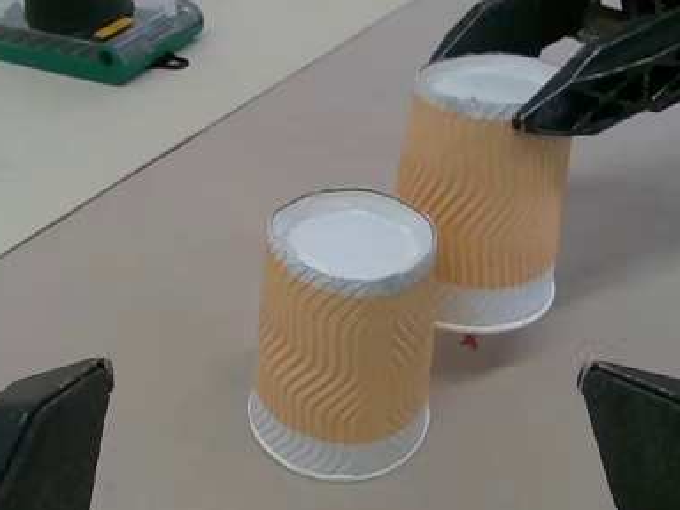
Prompt: How long does the cup near (347,307) measure from end to end?
Response: roughly 10.3 cm

Prompt: open gripper how much for the cup near (347,307)?
Response: roughly 5.9 cm

Prompt: Tell me how far into the scene the cup near (347,307) sits, measured from the camera.
Response: roughly 21.3 cm

